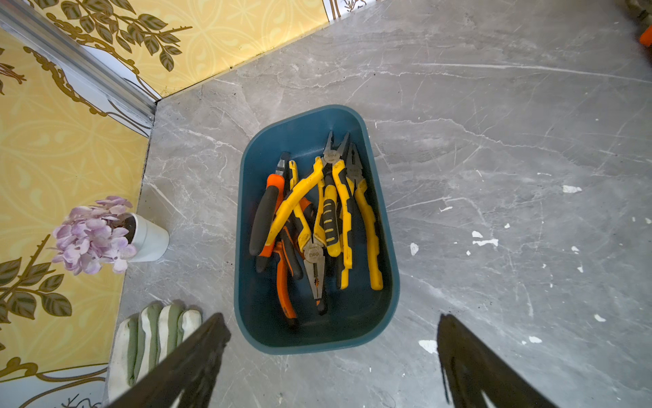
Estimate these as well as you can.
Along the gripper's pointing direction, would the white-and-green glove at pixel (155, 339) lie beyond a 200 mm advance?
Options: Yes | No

No

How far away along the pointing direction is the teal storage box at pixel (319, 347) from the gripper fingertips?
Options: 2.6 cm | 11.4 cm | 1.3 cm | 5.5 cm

5.5 cm

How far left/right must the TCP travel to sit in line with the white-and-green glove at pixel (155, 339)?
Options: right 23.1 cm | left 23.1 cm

left 23.1 cm

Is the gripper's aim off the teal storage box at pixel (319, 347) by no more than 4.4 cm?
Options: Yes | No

No

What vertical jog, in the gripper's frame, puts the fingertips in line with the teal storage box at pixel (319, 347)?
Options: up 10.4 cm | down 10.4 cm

down 10.4 cm

